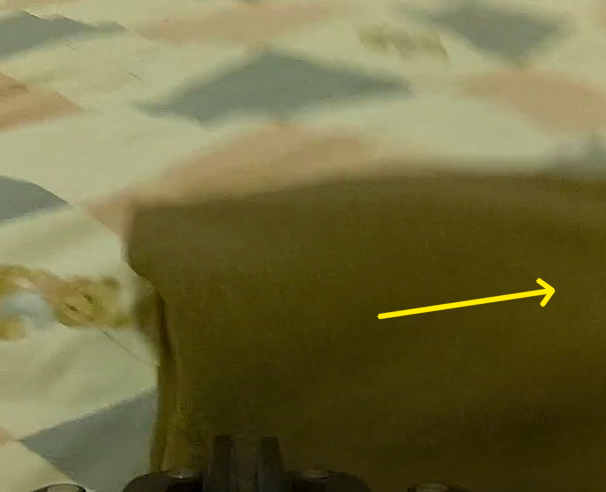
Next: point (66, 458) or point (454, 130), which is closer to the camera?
point (66, 458)
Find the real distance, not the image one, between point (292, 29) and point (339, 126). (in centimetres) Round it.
17
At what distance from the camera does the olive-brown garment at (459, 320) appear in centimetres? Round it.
17
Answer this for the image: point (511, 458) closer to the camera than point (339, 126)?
yes
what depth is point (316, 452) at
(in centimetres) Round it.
14
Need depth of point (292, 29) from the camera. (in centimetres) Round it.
44
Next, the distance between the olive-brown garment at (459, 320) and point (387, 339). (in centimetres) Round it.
3
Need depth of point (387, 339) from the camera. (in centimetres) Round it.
16
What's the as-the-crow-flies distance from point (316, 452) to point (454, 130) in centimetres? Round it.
24
